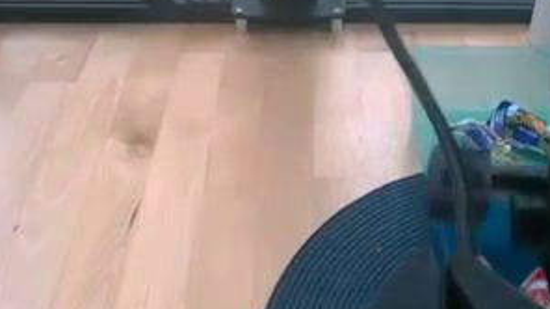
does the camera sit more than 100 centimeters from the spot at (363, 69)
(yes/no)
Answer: No.
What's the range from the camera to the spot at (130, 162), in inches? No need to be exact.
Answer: Roughly 22 inches.
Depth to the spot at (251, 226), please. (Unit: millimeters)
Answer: Roughly 501 millimeters.
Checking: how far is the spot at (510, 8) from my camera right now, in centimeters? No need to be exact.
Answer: Roughly 70 centimeters.
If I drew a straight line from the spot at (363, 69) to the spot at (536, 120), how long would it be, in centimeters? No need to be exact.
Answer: Roughly 20 centimeters.
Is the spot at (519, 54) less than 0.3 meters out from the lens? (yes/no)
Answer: No.
